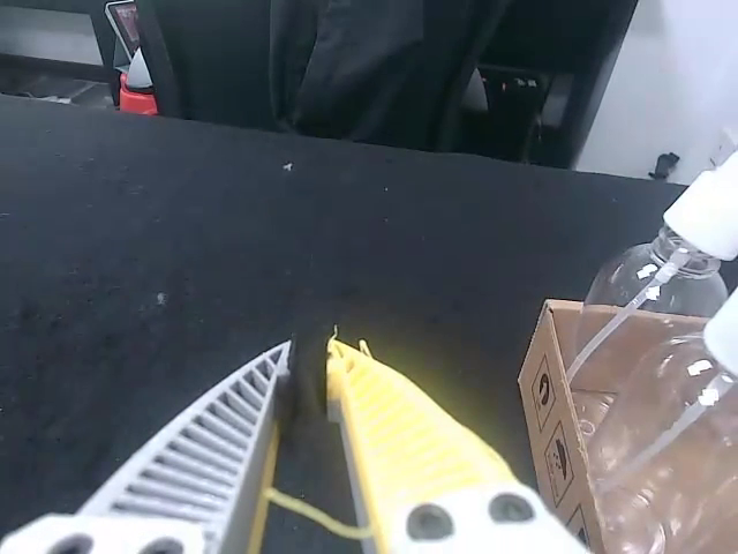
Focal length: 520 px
The distance from the camera to pixel (361, 81) is five hundred sixty-four millimetres.
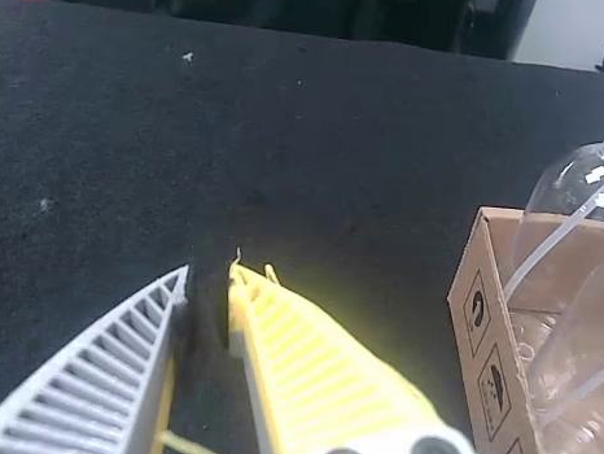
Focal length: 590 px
The distance from the camera to pixel (327, 188) is two hundred ninety-nine millimetres.
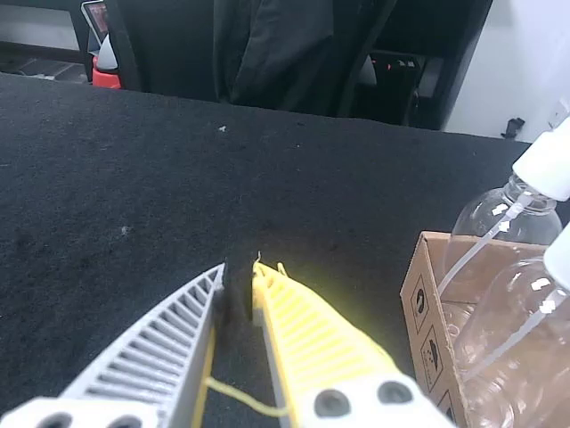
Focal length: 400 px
The distance from the camera to pixel (282, 263) is two hundred sixty-four millimetres.
